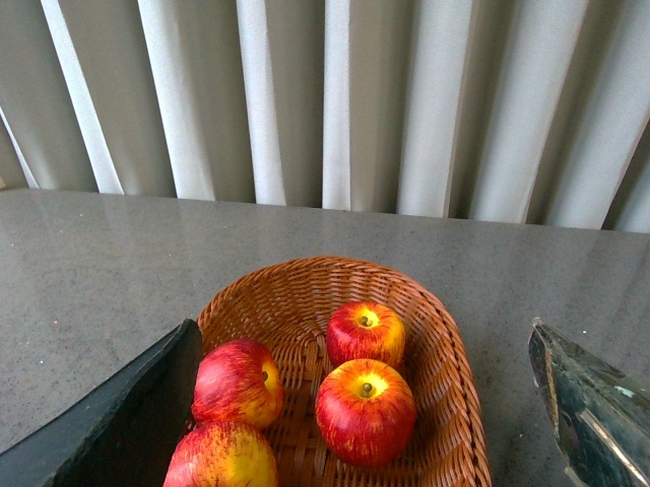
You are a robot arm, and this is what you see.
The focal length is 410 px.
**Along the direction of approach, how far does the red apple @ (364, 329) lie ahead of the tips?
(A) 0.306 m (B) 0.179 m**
B

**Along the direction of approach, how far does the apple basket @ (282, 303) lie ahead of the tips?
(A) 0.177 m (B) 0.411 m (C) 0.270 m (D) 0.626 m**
C

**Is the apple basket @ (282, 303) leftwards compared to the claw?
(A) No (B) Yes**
B

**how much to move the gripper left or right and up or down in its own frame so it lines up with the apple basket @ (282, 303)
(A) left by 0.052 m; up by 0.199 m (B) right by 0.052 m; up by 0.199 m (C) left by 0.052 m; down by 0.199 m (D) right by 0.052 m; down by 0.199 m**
C

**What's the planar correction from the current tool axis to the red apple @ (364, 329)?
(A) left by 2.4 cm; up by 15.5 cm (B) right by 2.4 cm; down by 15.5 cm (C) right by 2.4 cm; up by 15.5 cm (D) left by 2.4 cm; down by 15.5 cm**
B

